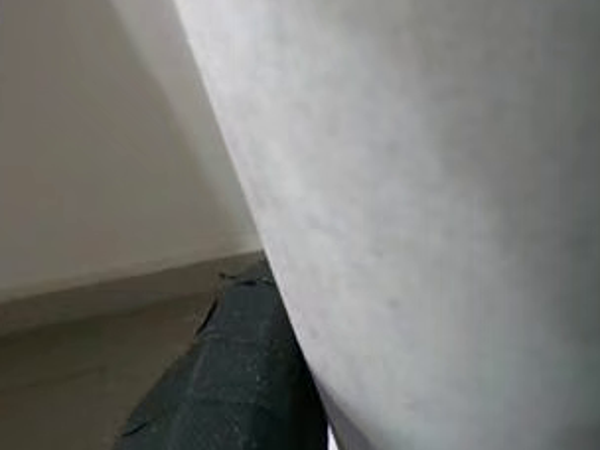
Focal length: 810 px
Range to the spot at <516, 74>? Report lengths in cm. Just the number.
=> 5.0
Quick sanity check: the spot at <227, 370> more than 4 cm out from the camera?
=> Yes
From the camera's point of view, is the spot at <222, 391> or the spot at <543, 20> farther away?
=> spot at <222, 391>
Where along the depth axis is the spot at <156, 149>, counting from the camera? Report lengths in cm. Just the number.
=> 88.0
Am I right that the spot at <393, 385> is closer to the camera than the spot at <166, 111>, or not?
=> Yes
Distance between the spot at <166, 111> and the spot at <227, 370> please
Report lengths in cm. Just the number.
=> 79.7
